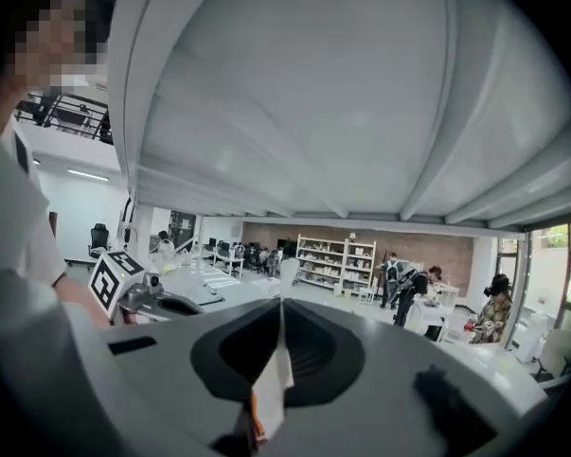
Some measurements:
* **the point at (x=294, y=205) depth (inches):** 20.5
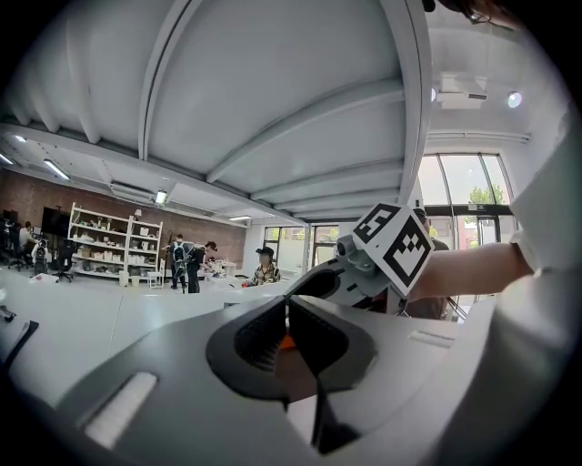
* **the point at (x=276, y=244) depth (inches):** 127.9
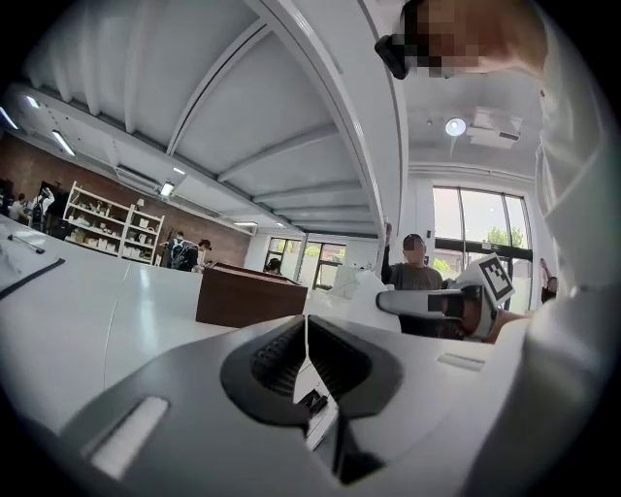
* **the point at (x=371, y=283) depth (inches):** 7.2
